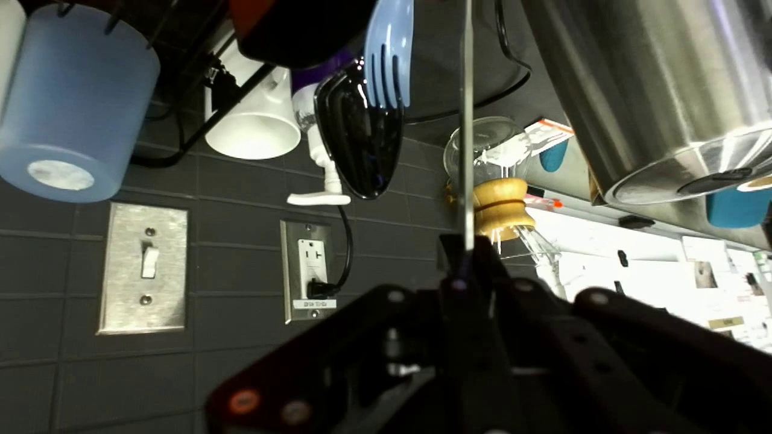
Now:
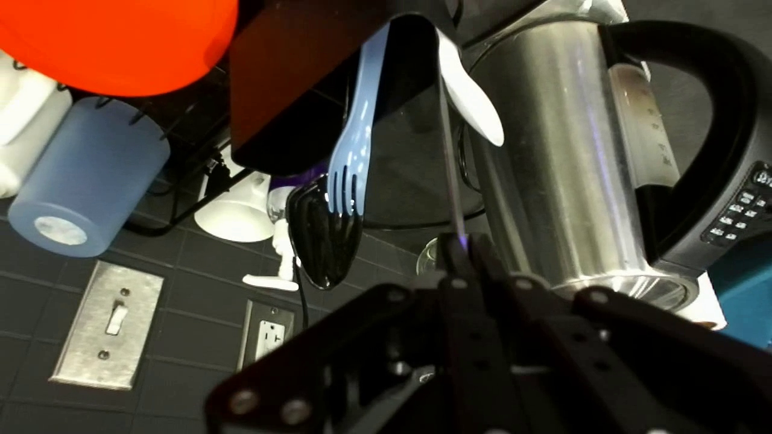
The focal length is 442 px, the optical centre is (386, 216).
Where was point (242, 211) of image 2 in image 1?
[257, 124]
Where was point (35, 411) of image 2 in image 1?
[93, 366]
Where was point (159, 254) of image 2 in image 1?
[176, 186]
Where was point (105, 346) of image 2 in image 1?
[146, 291]
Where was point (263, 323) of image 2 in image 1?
[301, 242]
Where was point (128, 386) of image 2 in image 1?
[180, 326]
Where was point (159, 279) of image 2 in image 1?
[183, 213]
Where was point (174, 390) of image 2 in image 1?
[227, 322]
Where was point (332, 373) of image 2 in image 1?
on the gripper
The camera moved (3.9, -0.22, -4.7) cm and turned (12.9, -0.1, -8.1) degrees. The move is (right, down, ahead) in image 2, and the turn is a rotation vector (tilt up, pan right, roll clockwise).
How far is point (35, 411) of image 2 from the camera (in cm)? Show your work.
Match in image 1: (93, 366)
Lens distortion: small
Corrected for the turn = (93, 366) rotated by (-12.9, 0.1, 8.1) degrees = (38, 438)
Shift in y = 438 - 411 = 27 px
Pixels from centre = 438 - 216 = 222 px
Depth = (focal length * move down - pixels from centre * move ahead) / shift = (442 * (-0.22) - 222 * (-4.7)) / 27 = (-97.24 - (-1043.4)) / 27 = 946.16 / 27 = 35.0 cm
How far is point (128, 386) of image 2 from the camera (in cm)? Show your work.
Match in image 1: (180, 326)
Lens distortion: small
Corrected for the turn = (180, 326) rotated by (-12.9, 0.1, 8.1) degrees = (143, 406)
Shift in y = 406 - 386 = 20 px
Pixels from centre = 406 - 216 = 190 px
Depth = (focal length * move down - pixels from centre * move ahead) / shift = (442 * (-0.22) - 190 * (-4.7)) / 20 = (-97.24 - (-893)) / 20 = 795.76 / 20 = 39.8 cm
